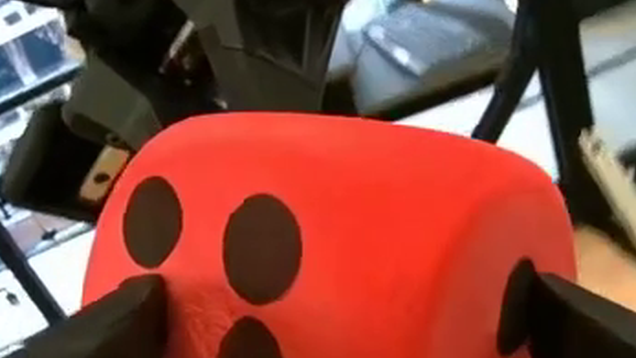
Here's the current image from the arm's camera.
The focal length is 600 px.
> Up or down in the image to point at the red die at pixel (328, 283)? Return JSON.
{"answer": "up"}
